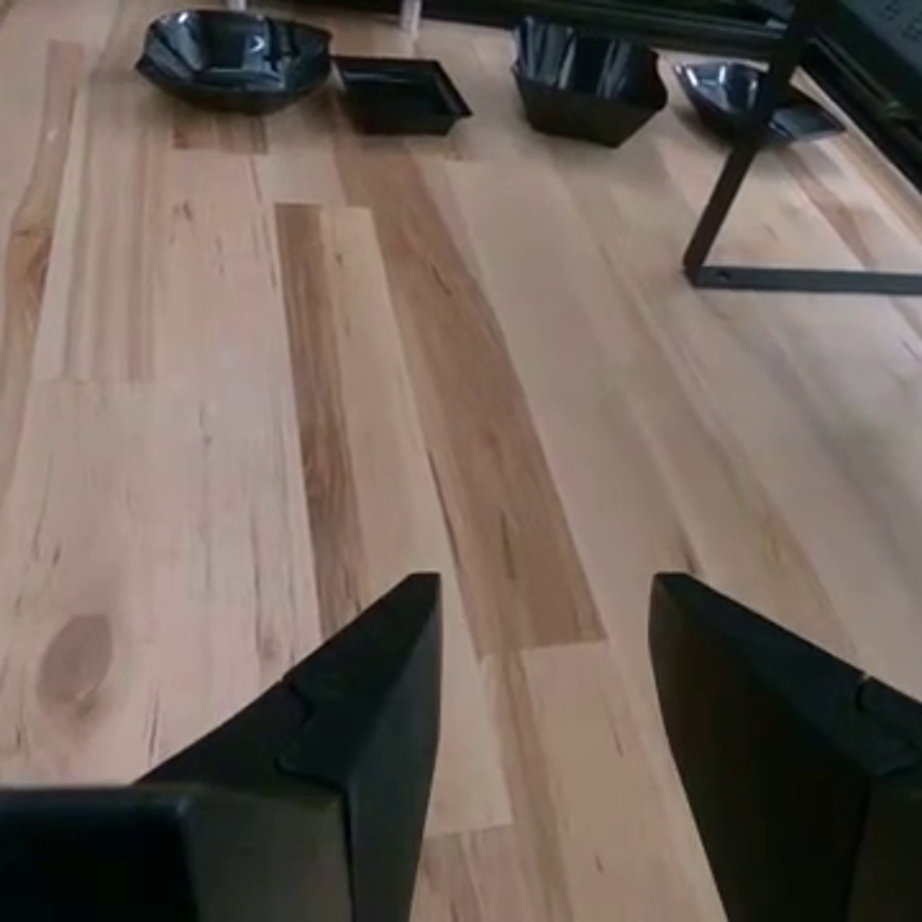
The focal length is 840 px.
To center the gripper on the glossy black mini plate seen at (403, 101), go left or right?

left

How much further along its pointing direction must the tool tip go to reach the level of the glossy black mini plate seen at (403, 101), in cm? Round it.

38 cm

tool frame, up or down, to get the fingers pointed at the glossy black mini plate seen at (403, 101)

up

